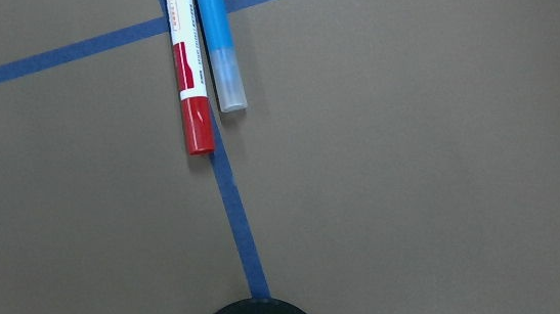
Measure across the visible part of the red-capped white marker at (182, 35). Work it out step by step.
Real span ≈ 1.5 cm
Edges: (171, 37), (197, 33)
Apparent span = sqrt((197 - 171)^2 + (37 - 33)^2) = 26 px
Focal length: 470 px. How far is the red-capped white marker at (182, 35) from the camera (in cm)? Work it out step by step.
Depth = focal length * real span / apparent span = 470 * 1.5 / 26 = 27.1 cm
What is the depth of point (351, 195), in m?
0.270
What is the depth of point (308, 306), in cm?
25.8
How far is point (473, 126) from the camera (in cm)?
28.0
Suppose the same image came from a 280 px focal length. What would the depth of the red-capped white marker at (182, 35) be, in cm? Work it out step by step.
Depth = focal length * real span / apparent span = 280 * 1.5 / 26 = 16.2 cm
